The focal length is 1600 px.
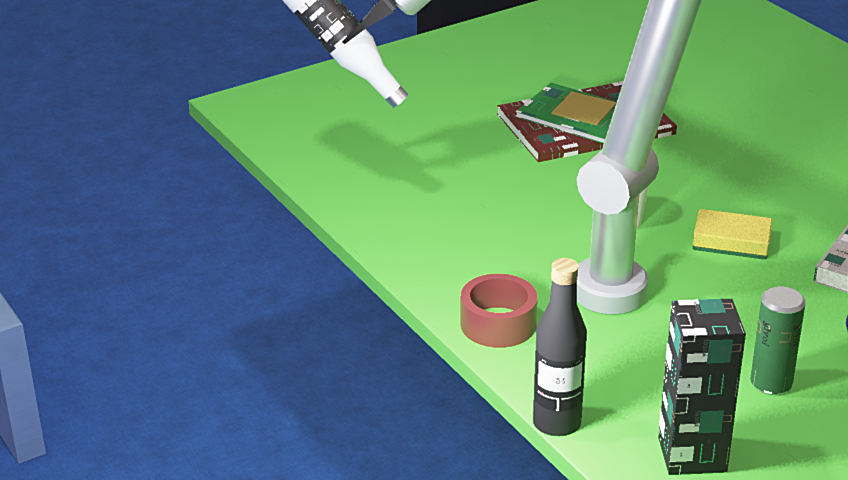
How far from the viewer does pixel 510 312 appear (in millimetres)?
2061

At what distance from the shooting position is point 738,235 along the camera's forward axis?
2243 millimetres

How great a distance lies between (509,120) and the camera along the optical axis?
2545mm

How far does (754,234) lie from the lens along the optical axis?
224.5cm

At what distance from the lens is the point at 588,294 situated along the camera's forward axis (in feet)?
6.99

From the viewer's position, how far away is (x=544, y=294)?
217.6cm

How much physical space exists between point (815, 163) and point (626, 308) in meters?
0.51

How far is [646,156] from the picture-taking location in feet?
6.65

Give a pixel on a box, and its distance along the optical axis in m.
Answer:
(700, 385), 1.799 m

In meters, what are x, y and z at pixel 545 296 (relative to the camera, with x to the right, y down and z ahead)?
(0.165, 0.077, 2.172)

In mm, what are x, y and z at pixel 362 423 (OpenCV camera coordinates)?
(-125, 374, 3254)

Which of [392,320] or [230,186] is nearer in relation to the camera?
[392,320]

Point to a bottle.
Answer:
(560, 356)

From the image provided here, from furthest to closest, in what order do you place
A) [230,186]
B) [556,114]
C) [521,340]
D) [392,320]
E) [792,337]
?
[230,186], [392,320], [556,114], [521,340], [792,337]

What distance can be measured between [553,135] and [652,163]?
455 millimetres

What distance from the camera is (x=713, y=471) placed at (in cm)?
187.3

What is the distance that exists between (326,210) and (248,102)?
14.20 inches

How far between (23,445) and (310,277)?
0.82 metres

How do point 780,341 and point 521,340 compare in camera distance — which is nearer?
point 780,341
